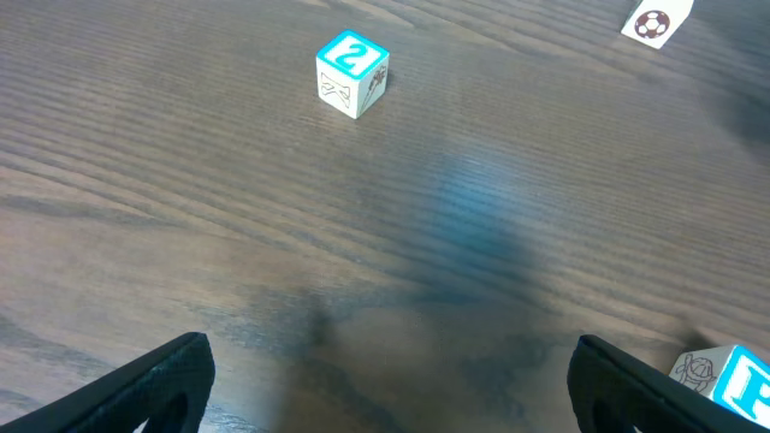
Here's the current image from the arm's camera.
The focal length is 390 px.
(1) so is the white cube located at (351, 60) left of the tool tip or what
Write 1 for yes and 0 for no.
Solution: 1
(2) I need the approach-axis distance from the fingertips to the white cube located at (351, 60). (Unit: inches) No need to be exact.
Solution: Roughly 6 in.
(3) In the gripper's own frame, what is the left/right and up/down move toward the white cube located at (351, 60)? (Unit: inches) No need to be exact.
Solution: 1 in to the left; 2 in up.
